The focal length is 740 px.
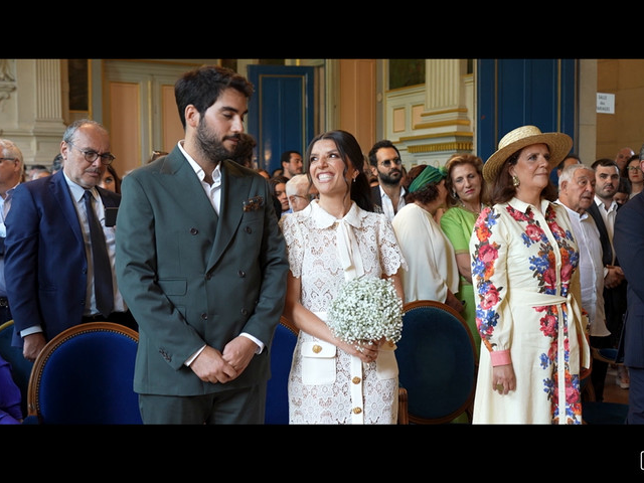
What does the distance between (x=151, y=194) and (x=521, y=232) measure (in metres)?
1.41

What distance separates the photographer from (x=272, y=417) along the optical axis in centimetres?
272

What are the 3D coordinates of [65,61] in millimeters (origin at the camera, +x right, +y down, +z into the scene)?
(-4328, -3037, 12578)

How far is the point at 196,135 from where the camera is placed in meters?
2.22

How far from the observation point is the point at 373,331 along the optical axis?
227 centimetres

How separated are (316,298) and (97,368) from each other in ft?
2.49

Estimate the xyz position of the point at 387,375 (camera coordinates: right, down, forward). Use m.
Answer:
(0.23, 0.46, 2.52)

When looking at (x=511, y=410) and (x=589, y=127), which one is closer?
(x=511, y=410)

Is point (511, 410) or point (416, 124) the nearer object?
point (511, 410)

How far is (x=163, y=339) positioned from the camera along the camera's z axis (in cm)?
205

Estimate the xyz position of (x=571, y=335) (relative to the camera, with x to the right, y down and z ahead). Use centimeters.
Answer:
(94, 35, 276)

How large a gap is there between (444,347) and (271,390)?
0.71m

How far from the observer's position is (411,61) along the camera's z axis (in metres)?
10.8

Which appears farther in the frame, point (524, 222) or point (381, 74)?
point (381, 74)

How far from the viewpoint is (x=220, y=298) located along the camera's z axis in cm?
212

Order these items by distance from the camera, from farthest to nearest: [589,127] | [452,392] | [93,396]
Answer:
1. [589,127]
2. [452,392]
3. [93,396]

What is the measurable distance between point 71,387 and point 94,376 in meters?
0.08

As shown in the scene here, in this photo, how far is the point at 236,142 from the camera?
222 centimetres

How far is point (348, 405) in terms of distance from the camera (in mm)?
2495

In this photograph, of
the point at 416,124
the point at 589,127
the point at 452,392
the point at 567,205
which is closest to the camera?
the point at 452,392

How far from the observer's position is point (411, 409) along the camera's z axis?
111 inches

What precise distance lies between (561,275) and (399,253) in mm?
645

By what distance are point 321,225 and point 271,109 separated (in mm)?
9268
